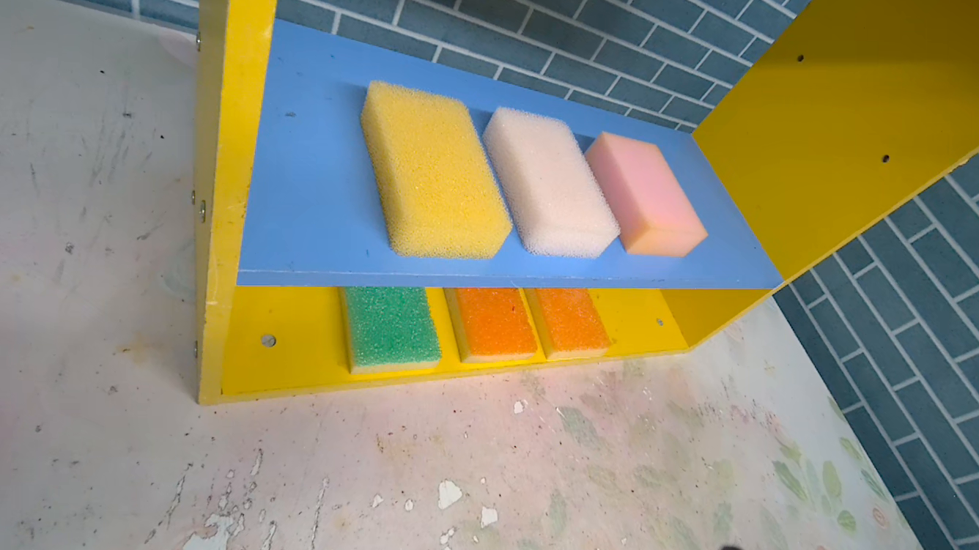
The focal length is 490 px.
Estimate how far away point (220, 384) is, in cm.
32.7
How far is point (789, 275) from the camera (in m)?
0.494
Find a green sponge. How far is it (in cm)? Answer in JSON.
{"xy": [392, 339], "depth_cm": 38.2}
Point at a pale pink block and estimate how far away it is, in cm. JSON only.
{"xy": [661, 225], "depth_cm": 38.1}
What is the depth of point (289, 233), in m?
0.255
